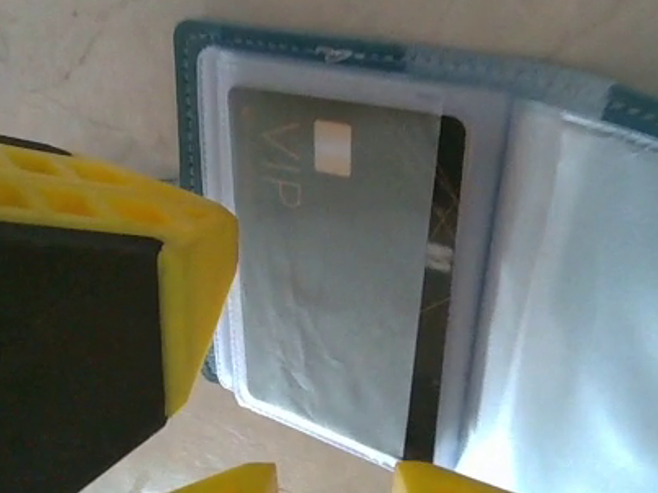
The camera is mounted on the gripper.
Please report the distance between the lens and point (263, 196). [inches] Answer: 5.8
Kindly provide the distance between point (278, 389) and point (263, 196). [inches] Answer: 2.1
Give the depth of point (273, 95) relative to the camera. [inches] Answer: 5.4
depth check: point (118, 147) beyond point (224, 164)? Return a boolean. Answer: True
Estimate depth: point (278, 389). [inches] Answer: 6.7
